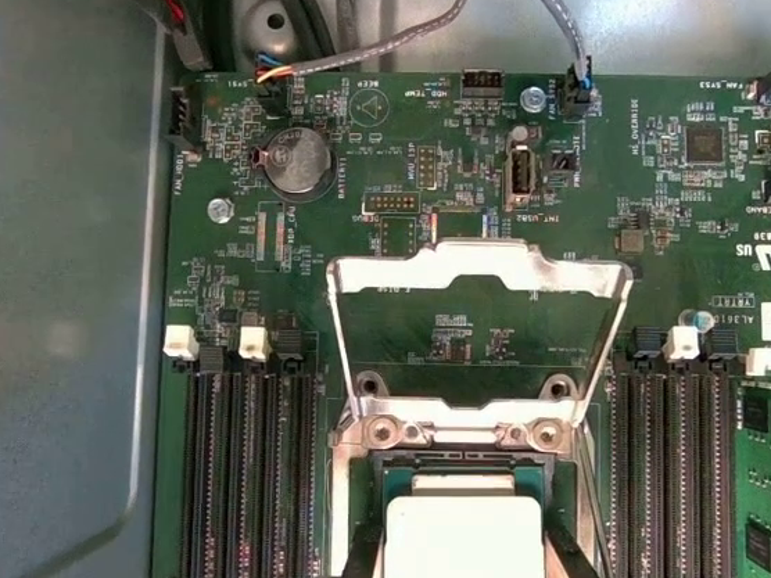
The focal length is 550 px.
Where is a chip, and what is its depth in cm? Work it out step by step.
Position in the image: (702, 137)
Opposite edges: (685, 144), (723, 144)
Apparent size = 723 - 685 = 38 px
True size: about 1.1 cm
Depth = focal length * true size / apparent size = 550 * 1.1 / 38 = 15.9 cm
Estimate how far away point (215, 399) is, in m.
0.159
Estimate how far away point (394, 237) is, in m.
0.165
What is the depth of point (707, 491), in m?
0.154
